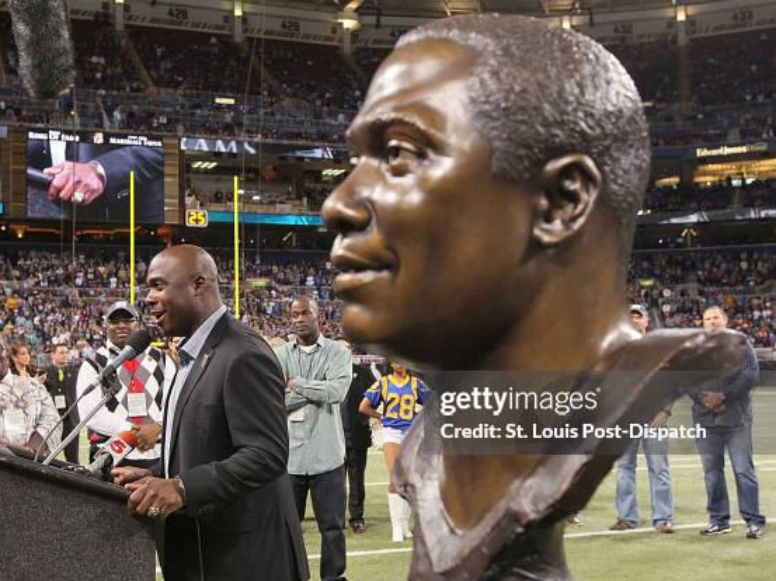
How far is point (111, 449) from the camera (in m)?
2.93
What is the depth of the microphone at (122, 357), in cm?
304.7
